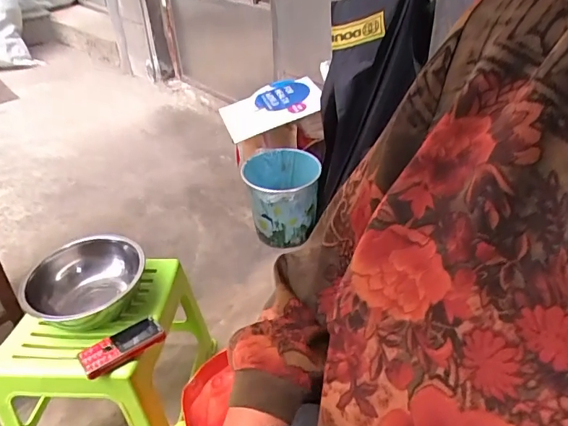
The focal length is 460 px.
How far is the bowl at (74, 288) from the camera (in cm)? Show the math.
Endpoints: (22, 282), (138, 282)
Physical span: about 20.8 cm
Span in pixels = 138 - 22 = 116 px
Distance = focal length * physical span / span in pixels = 460 * 20.8 / 116 = 82.5 cm
